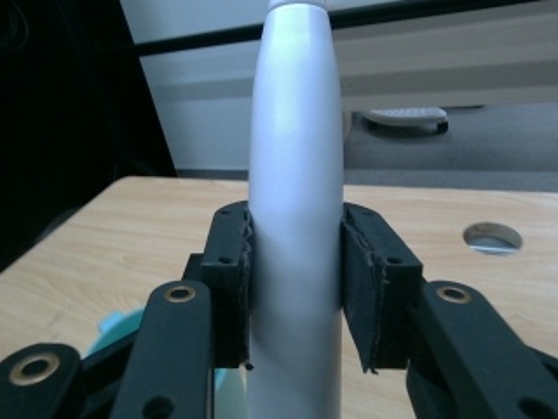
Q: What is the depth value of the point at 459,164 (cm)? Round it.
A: Somewhere near 154 centimetres.
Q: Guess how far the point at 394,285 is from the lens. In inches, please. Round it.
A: It's 3 inches away.
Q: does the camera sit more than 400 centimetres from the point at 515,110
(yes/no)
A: no
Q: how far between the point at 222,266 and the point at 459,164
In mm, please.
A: My estimate is 1646 millimetres.
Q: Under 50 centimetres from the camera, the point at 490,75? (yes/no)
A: no
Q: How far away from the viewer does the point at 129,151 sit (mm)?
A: Estimated at 1469 millimetres.
